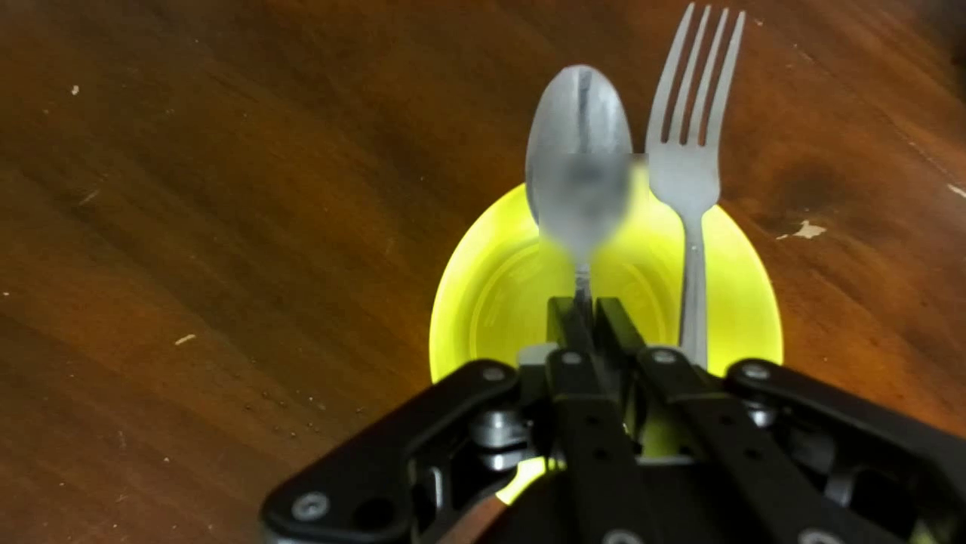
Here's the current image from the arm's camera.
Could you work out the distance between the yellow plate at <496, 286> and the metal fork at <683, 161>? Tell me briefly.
They're about 83 mm apart.
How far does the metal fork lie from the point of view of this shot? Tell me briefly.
Approximately 188 mm.
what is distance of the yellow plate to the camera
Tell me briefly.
About 220 mm from the camera.
